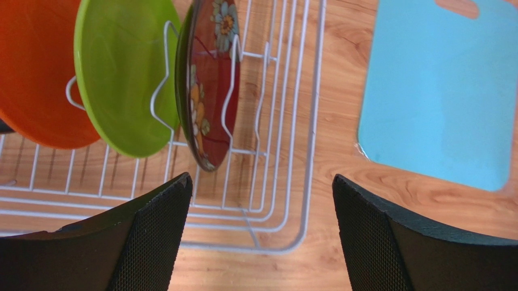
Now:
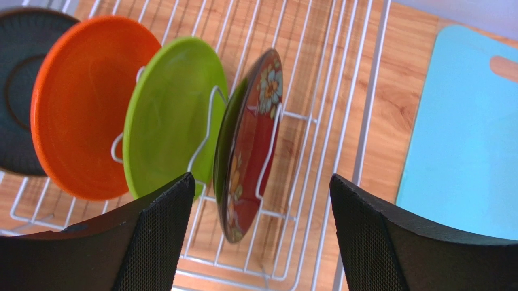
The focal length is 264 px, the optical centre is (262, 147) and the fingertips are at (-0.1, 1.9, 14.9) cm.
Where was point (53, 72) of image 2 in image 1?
out of view
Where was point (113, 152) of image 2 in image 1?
[69, 97]
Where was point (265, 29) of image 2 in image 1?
out of view
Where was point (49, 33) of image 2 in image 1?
out of view
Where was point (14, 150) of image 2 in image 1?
out of view
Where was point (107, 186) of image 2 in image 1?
[73, 133]
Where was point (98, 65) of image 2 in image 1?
[34, 5]
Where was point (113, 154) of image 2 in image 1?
[70, 98]
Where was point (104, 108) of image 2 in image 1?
[49, 48]
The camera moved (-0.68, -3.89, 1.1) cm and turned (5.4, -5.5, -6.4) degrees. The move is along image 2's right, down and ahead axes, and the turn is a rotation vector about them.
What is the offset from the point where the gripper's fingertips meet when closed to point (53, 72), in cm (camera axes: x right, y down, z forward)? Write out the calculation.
Same point in image 1: out of view, so can't triangulate
Depth by eye ≈ 14.8 cm
Right of the camera ≈ -11.9 cm
Down from the camera ≈ -4.3 cm
Offset = (right, down, depth) − fingertips = (-11.9, -4.3, 14.8) − (-0.1, 1.9, 14.9) = (-11.8, -6.2, -0.1) cm
Would the fingertips close on that exact spot? no
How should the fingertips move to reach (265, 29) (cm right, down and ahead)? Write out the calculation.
Same point in image 1: out of view, so can't triangulate
Depth by eye ≈ 33.1 cm
Right of the camera ≈ 0.3 cm
Down from the camera ≈ -15.0 cm
Offset = (right, down, depth) − fingertips = (0.3, -15.0, 33.1) − (-0.1, 1.9, 14.9) = (0.4, -16.9, 18.2) cm
Would the fingertips close on that exact spot? no
